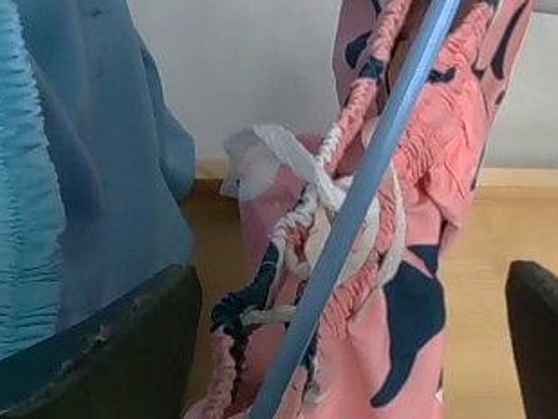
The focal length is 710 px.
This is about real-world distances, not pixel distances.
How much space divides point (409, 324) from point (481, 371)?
360 mm

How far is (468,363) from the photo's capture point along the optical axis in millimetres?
541

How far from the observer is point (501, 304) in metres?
0.56

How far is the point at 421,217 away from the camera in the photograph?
0.21 meters

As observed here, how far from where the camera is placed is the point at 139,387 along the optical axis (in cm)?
11.1

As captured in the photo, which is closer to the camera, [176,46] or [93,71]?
[93,71]

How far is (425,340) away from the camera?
0.21 metres

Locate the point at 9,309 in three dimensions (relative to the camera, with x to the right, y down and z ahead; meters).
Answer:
(-0.078, 0.029, 0.217)

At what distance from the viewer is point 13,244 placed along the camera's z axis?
0.22 m

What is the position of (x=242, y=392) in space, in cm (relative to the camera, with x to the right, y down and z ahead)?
(-0.9, 4.5, 17.8)

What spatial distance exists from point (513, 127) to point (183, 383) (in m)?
0.55

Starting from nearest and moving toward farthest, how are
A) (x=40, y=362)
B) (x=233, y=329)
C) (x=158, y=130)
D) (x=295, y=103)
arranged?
(x=40, y=362) < (x=233, y=329) < (x=158, y=130) < (x=295, y=103)

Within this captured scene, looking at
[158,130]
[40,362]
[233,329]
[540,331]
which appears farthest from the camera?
[158,130]

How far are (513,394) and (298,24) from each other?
1.209 ft

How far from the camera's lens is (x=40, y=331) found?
217 mm

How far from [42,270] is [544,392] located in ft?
0.51

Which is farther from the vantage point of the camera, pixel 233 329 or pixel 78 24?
pixel 78 24

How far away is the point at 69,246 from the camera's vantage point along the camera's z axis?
1.153 feet

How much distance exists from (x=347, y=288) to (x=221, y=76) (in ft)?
1.49

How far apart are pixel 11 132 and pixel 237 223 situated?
36.1cm

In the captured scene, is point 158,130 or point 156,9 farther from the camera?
point 156,9

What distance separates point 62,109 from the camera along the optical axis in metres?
0.33

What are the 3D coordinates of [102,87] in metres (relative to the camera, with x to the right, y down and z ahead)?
(-0.096, -0.067, 0.398)
